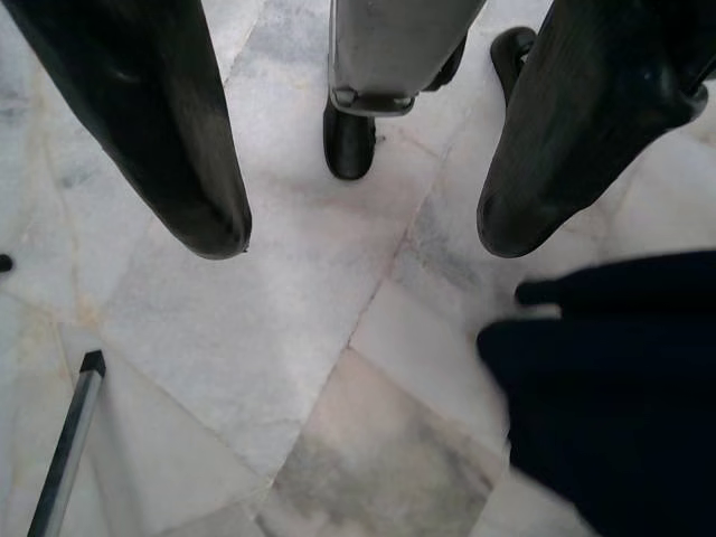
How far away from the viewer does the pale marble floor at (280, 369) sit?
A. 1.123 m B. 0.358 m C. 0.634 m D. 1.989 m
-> C.
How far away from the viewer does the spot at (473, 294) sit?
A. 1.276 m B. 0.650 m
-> B.
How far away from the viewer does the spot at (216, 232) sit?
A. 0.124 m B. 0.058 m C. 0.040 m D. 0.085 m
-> D.
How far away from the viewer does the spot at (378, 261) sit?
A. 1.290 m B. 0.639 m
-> B.
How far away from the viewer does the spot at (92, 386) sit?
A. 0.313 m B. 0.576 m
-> B.
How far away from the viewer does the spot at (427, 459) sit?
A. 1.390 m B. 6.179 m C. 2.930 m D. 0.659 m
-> D.
